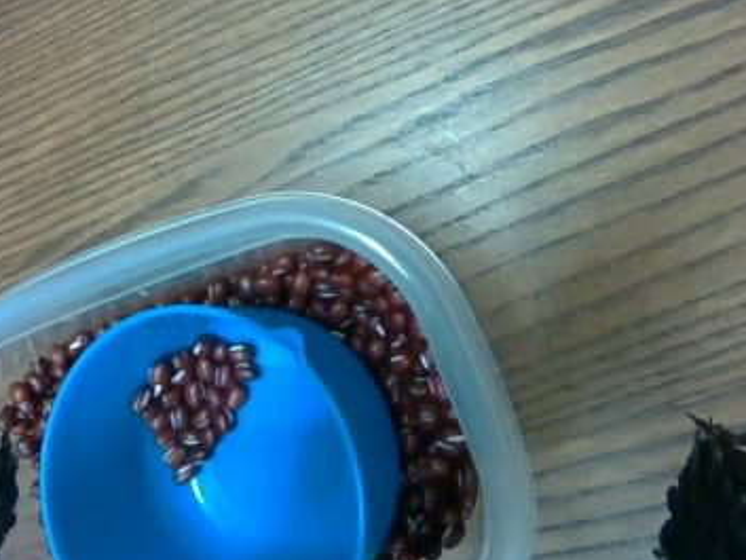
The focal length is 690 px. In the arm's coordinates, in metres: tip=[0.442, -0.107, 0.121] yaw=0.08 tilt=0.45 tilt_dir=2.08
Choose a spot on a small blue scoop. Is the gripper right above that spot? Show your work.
Small blue scoop: pixel (284, 510)
Where the gripper would land: (417, 348)
Gap right in the image ≈ -0.039 m
Gap up in the image ≈ -0.051 m
Image right, in the arm's axes = (cos(yaw), sin(yaw)) = (cos(0.08), sin(0.08)) = (0.997, 0.080)
Image up, in the arm's axes = (-sin(yaw), cos(yaw)) = (-0.080, 0.997)
Move = gap right × image right + gap up × image up = -0.039 × (0.997, 0.080) + (-0.051) × (-0.080, 0.997) = (-0.035, -0.054) m
Goal = tip + move = (0.442, -0.107) + (-0.035, -0.054) = (0.407, -0.161) m
Length of the move = √((-0.035)² + (-0.054)²) = 0.064 m
Lined up (within 0.02 m)? 0.064 ≥ 0.02, so no
